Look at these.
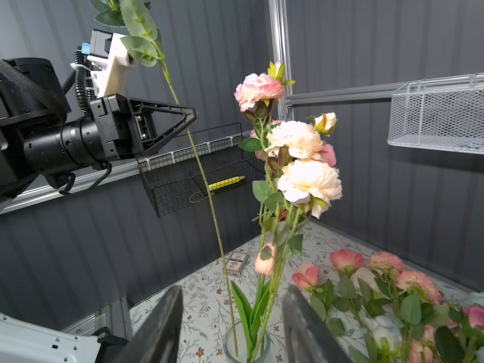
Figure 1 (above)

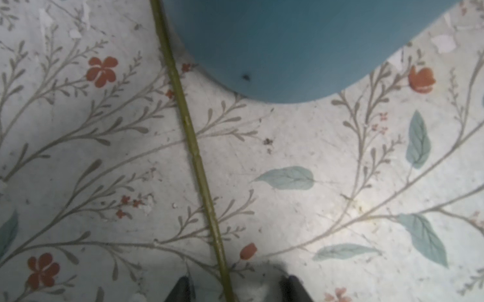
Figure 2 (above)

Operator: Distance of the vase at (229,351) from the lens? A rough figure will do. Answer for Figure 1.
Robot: 13 inches.
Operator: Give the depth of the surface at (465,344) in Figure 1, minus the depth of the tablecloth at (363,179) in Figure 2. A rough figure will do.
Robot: 12 inches.
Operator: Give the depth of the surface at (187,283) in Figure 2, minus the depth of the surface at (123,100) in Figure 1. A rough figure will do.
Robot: -6 inches.
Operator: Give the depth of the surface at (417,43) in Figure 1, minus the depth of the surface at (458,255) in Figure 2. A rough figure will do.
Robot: 16 inches.
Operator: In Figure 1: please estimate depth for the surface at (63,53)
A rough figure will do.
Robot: 19 inches.
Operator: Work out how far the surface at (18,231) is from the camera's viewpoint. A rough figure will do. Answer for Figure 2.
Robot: 4 inches.
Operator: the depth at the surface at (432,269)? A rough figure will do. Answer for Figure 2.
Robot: 4 inches.
